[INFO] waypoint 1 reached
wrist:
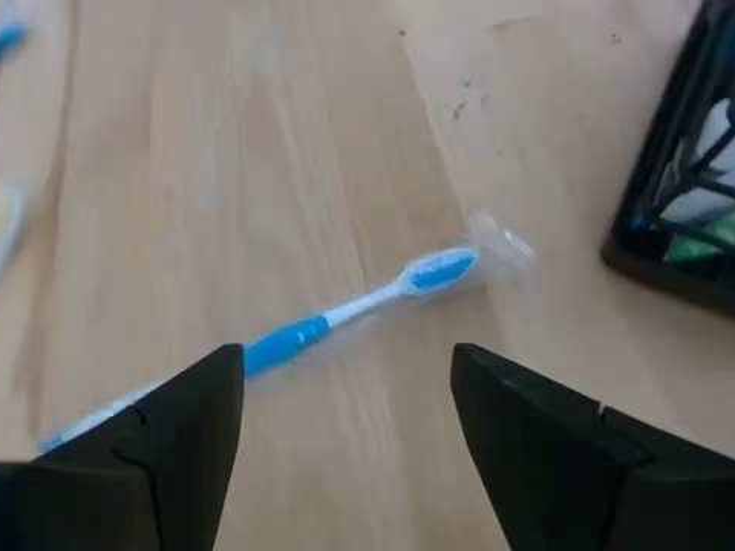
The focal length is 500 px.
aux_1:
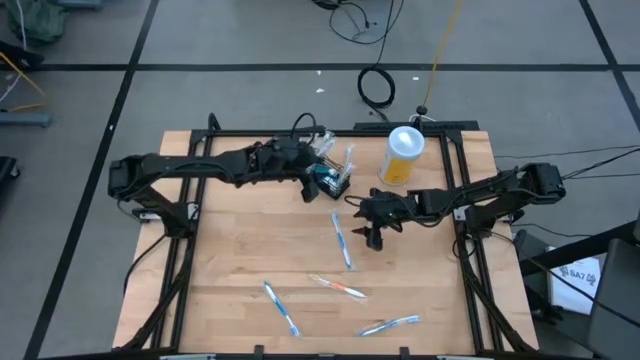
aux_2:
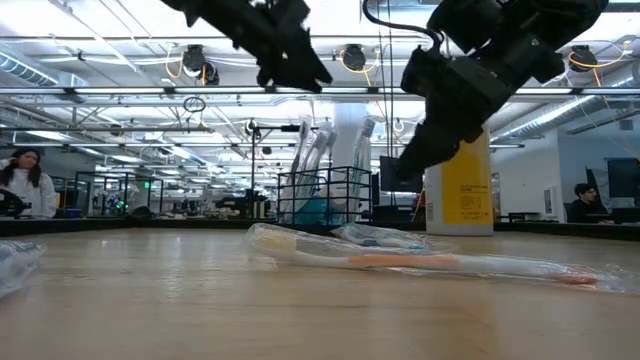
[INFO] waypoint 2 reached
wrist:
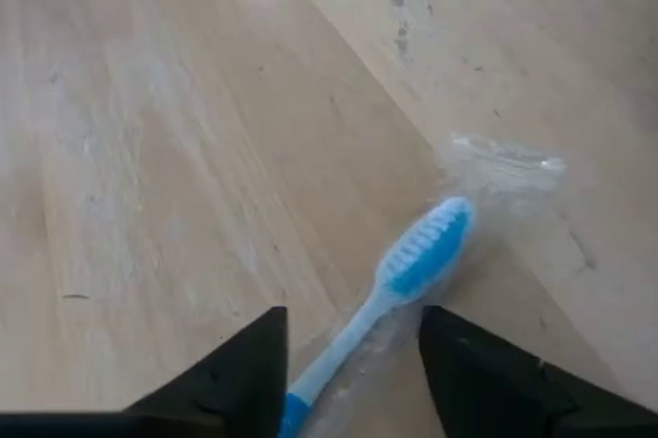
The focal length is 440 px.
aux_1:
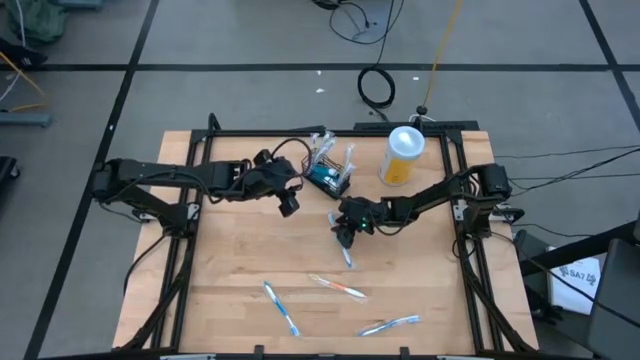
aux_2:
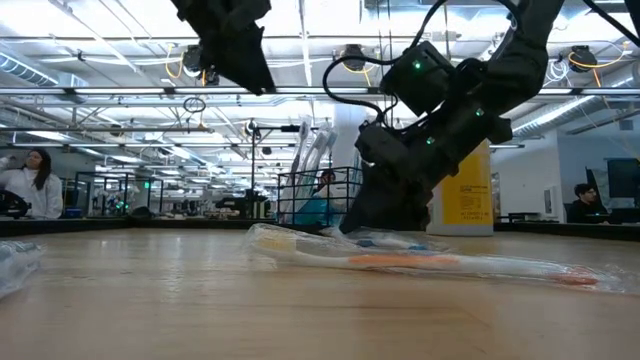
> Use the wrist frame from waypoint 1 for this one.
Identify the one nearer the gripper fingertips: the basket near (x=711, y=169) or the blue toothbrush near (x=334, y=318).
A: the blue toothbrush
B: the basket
A
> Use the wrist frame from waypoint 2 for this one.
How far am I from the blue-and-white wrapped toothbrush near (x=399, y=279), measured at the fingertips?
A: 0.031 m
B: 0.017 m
B
